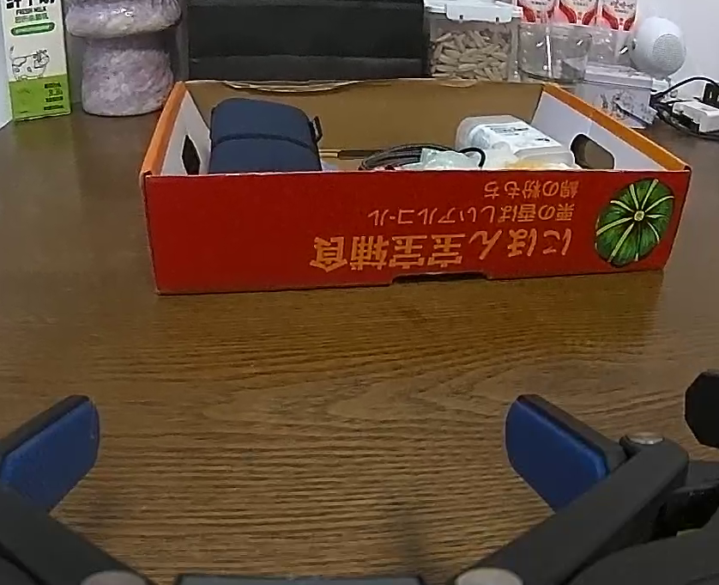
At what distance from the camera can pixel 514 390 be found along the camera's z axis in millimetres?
290

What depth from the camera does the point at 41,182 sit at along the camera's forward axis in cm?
48.8

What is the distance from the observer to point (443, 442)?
0.849 ft

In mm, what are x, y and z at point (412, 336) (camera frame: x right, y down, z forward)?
(27, 22, 325)

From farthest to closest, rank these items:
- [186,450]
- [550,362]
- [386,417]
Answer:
[550,362], [386,417], [186,450]

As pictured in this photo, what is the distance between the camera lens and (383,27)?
2.118 feet

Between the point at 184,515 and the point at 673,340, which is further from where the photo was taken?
the point at 673,340

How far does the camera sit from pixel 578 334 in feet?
1.082

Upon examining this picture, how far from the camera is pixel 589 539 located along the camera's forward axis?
71 millimetres

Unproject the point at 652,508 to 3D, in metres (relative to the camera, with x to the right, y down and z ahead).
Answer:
(0.042, 0.031, 0.081)

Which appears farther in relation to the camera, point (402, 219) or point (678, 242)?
point (678, 242)

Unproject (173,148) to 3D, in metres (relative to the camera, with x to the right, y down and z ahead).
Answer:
(-0.115, -0.089, 0.381)

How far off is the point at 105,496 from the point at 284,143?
0.798 feet

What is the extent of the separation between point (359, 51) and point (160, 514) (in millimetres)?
560

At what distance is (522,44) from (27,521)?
726 millimetres

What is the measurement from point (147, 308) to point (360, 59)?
1.425 feet

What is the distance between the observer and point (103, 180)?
49.4 centimetres

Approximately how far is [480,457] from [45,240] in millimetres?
314

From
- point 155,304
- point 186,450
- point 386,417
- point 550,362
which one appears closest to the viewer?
point 186,450

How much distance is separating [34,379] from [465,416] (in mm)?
199

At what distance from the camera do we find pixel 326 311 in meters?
0.339

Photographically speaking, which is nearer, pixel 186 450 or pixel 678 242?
pixel 186 450

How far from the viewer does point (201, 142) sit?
47.6 centimetres
